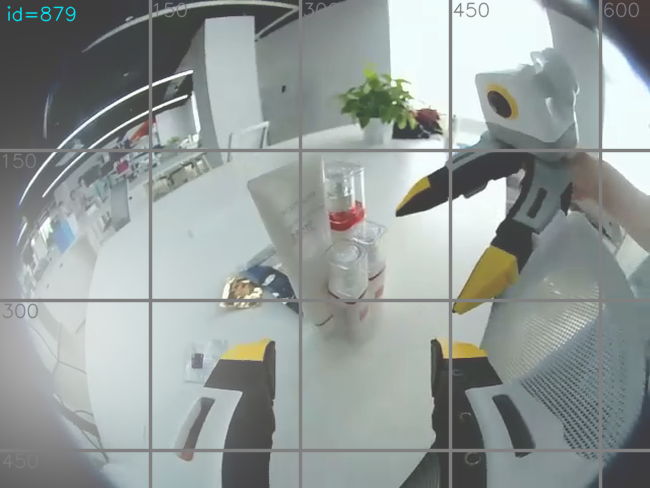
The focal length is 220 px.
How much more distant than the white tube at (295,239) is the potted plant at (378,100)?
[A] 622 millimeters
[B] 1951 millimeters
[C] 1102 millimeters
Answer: A
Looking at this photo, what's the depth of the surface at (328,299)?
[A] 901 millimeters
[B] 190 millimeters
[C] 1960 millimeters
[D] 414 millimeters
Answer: B
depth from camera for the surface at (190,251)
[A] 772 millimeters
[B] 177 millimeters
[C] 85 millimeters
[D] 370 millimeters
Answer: D
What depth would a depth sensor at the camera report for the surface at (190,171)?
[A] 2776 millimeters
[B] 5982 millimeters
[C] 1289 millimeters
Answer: A
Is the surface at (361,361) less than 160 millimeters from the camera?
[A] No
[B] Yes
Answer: A
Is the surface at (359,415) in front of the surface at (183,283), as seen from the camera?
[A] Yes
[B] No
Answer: A
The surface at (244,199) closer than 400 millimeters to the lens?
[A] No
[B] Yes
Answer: A
